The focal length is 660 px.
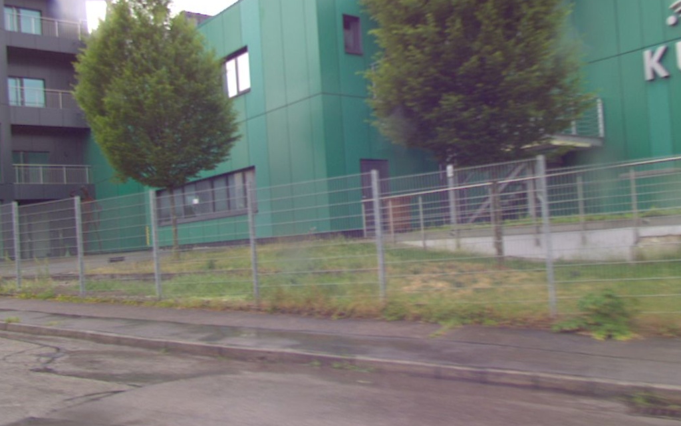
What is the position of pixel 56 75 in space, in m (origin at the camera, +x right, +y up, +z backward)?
(-16.92, 7.95, -40.19)

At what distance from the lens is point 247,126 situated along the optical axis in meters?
22.6

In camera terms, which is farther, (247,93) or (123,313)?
(247,93)

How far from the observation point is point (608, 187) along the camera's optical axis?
46.8ft

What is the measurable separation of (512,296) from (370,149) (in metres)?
10.9

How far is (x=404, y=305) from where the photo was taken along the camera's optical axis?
9521 millimetres

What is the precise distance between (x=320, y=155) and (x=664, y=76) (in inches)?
365

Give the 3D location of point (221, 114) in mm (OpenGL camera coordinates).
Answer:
(-3501, 2815, -19784)

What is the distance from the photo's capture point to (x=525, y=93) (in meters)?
11.1

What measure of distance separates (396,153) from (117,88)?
8452mm

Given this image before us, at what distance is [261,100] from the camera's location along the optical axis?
21.8m

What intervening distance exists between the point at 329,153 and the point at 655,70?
885cm

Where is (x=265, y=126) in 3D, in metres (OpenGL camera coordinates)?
(-2.42, 2.74, -21.68)

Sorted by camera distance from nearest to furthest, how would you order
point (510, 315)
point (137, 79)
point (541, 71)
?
point (510, 315)
point (541, 71)
point (137, 79)

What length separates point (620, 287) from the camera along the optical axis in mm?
9671

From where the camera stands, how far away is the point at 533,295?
32.5 feet

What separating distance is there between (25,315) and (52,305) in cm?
163

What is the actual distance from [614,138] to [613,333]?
35.3 feet

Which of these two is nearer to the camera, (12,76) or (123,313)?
(123,313)

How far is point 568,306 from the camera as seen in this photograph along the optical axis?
8480 mm

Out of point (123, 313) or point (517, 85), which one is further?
point (123, 313)

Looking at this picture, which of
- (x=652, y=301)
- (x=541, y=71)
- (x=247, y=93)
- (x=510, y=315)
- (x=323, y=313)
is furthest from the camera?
(x=247, y=93)

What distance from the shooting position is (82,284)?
1632 cm
